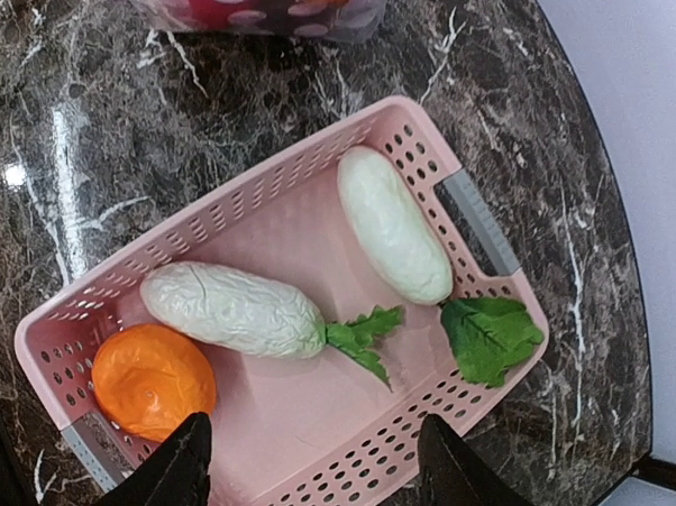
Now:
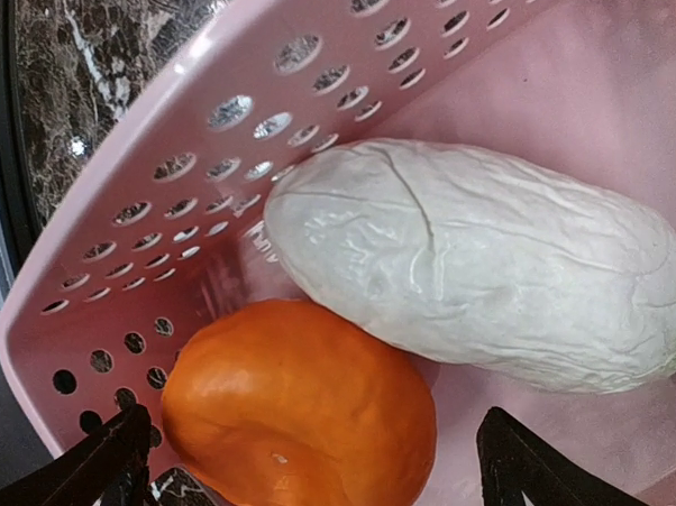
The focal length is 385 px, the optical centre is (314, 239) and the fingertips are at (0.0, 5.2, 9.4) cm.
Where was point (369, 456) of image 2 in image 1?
[187, 374]
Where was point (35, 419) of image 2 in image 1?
[33, 371]
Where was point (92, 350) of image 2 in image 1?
[53, 347]
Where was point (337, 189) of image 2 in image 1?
[173, 277]
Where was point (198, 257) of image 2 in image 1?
[99, 310]
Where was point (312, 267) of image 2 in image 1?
[163, 305]
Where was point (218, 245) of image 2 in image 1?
[109, 304]
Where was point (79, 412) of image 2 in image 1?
[52, 371]
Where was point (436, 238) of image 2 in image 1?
[206, 293]
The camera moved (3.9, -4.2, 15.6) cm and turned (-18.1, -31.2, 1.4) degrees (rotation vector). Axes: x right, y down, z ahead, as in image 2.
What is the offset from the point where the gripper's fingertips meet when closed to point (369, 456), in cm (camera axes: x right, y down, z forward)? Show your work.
Same point in image 1: (187, 374)
Lens distortion: large, but it has little effect on this depth
Without the rotation = (187, 374) rotated by (18.1, 31.2, -1.4) degrees = (407, 243)
Shift in y = 243 − 456 = -213 px
Pixels from centre = 243 − 239 = 4 px
Depth = (focal length × move down − pixels from centre × move ahead) ÷ shift = (385 × (-4.2) − 4 × 15.6) ÷ (-213) = (-1617 − 62.4) ÷ (-213) = -1679.4 ÷ (-213) = 7.9 cm
Right of the camera ≈ 1.3 cm
Down from the camera ≈ 5.0 cm
Offset = (right, down, depth) − fingertips = (1.3, 5.0, 7.9) − (0.0, 5.2, 9.4) = (1.3, -0.2, -1.5) cm
Would closing now pinch that exact spot? yes
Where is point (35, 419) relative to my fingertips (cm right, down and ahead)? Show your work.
Same point in image 1: (33, 371)
Lens distortion: too large to triangulate
Depth ≈ 8.2 cm
Right of the camera ≈ -8.1 cm
Down from the camera ≈ 5.2 cm
Offset = (right, down, depth) − fingertips = (-8.1, 5.2, 8.2) − (0.0, 5.2, 9.4) = (-8.1, 0.0, -1.2) cm
Would closing now pinch that exact spot? no
